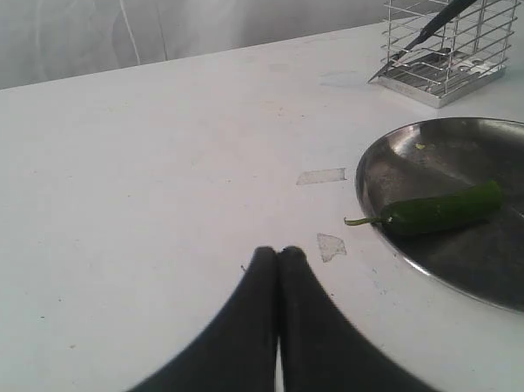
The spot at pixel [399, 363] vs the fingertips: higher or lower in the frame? Lower
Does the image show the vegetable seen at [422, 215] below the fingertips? No
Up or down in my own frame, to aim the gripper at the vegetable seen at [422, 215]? Down
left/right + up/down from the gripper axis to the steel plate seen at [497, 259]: 16.6 cm right / 10.9 cm down
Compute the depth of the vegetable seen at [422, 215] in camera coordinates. Around 33.5 cm
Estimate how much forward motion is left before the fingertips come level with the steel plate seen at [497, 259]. Around 17.8 cm
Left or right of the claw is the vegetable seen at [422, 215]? Right
